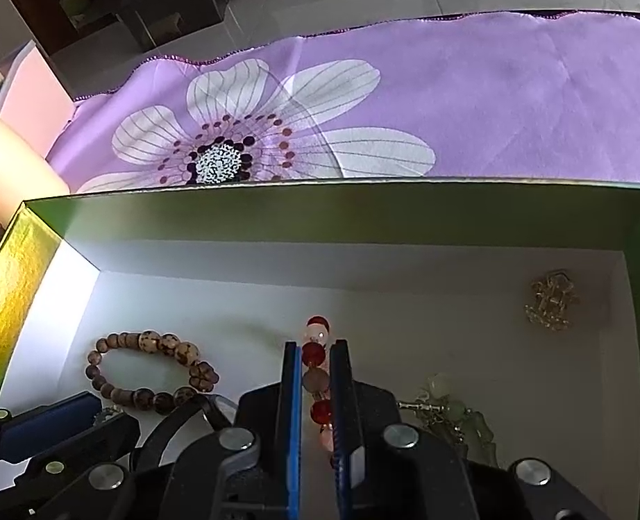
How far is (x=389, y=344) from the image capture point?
17.3cm

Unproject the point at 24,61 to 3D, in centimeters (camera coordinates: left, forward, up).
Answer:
(28.2, 30.2, 18.6)

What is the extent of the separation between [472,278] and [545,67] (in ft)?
0.60

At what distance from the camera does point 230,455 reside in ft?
0.24

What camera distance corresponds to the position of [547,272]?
0.15m

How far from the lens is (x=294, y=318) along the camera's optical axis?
191mm

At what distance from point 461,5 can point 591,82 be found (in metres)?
1.12

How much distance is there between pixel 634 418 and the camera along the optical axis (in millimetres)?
103

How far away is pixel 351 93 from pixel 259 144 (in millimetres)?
70

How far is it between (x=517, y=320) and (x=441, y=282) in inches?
1.43

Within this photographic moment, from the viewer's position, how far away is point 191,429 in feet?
0.55

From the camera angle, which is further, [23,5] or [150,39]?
[23,5]

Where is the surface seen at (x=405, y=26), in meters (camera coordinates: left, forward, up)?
(-0.069, 0.301, 0.187)

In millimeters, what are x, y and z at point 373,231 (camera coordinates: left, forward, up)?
(-18, 148, 10)

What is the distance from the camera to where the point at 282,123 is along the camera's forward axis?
265 mm

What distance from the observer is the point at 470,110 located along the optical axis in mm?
234

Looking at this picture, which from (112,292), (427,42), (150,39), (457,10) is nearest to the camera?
(112,292)

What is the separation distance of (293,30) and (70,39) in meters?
1.78

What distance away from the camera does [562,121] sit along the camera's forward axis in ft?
0.70

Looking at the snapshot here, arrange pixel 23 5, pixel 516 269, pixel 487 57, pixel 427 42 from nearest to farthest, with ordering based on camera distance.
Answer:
pixel 516 269 → pixel 487 57 → pixel 427 42 → pixel 23 5

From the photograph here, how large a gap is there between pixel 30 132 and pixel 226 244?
0.977 ft

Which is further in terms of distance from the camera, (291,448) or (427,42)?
(427,42)
